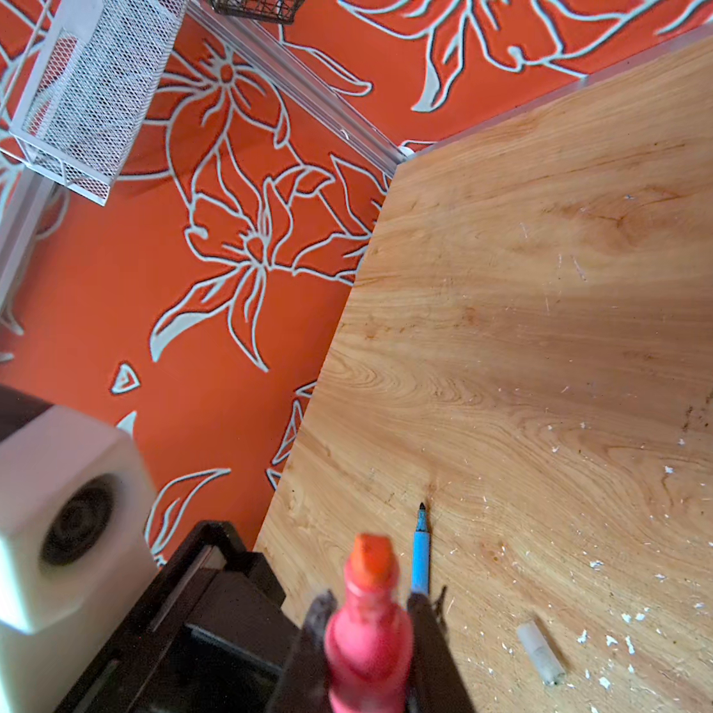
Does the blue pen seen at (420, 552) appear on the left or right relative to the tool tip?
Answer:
Should be right.
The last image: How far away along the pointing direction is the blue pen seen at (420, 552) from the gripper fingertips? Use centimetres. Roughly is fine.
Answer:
Around 22 centimetres forward.
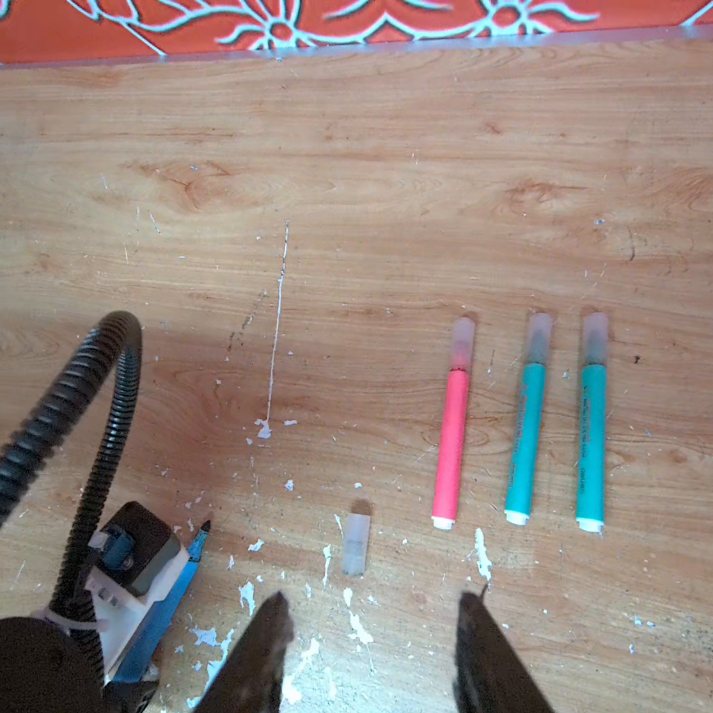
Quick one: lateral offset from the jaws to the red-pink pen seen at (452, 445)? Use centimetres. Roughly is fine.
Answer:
About 6 centimetres to the right, I think.
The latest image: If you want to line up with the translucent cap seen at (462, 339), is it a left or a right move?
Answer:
I'd say right.
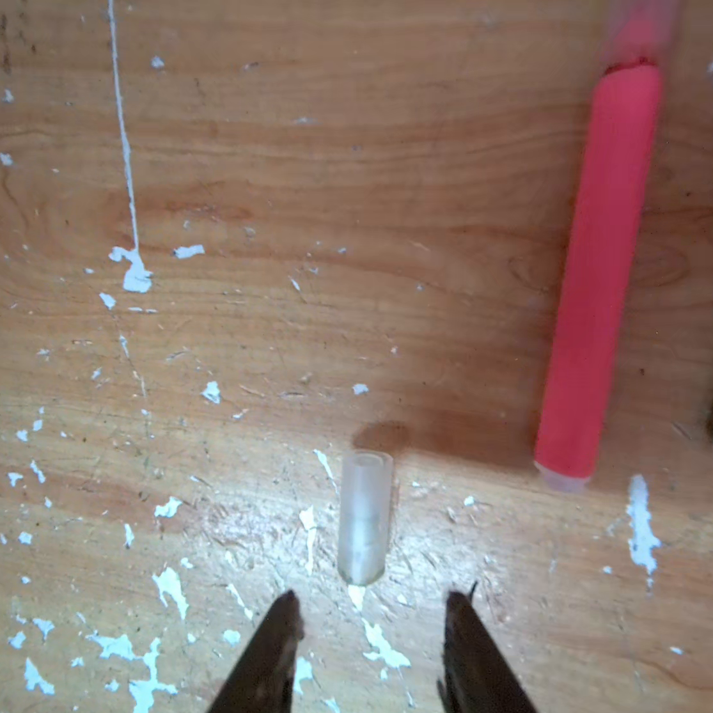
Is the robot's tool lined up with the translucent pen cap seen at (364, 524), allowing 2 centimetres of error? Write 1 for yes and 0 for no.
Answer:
1
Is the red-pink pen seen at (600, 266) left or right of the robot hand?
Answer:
I'd say right.
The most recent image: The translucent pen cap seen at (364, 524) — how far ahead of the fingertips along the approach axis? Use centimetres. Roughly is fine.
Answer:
Around 3 centimetres to go.
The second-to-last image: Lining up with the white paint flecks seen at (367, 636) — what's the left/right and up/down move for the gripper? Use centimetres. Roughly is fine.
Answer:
Adjust 0 centimetres to the right and 18 centimetres down.
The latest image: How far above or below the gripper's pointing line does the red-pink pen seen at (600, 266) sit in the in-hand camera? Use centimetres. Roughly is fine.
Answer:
About 6 centimetres up.
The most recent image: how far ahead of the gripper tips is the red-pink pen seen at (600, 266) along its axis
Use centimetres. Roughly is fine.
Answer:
The red-pink pen seen at (600, 266): 4 centimetres.
